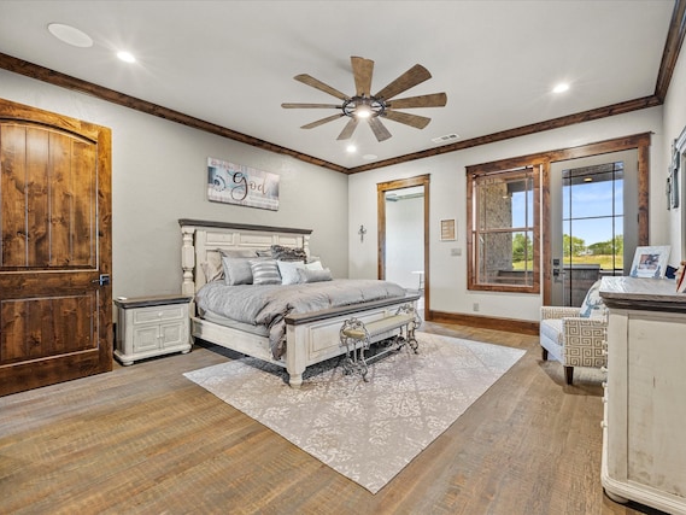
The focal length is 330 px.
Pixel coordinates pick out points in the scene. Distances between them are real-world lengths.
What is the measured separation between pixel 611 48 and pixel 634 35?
0.60ft

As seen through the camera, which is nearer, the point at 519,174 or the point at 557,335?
the point at 557,335

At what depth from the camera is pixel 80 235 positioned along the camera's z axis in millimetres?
3219

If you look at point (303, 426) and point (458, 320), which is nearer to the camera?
point (303, 426)

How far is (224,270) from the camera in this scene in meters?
4.22

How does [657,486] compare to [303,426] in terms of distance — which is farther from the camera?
[303,426]

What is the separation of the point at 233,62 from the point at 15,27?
1618 mm

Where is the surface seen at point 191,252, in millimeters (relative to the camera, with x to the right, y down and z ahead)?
(-1930, -62, 4348)

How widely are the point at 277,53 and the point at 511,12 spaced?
6.29ft

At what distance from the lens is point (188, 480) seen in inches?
67.2

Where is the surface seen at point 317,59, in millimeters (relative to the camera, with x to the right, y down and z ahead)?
(-223, -1813, 3057)

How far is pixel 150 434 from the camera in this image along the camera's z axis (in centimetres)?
215

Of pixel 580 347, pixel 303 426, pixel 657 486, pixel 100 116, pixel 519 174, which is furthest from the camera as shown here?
pixel 519 174

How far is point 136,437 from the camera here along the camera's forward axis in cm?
213

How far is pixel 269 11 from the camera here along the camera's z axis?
2478 millimetres

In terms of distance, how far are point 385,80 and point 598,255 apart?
335 cm

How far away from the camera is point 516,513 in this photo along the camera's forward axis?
1.41 meters

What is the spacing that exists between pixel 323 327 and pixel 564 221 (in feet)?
11.5

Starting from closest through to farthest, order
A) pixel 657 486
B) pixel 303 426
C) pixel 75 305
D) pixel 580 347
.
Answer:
pixel 657 486, pixel 303 426, pixel 580 347, pixel 75 305

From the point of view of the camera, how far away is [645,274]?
292cm

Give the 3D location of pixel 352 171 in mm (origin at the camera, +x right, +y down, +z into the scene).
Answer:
(217, -1752, 6786)

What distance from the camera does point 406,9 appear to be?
94.4 inches

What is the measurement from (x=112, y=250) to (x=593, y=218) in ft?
18.8
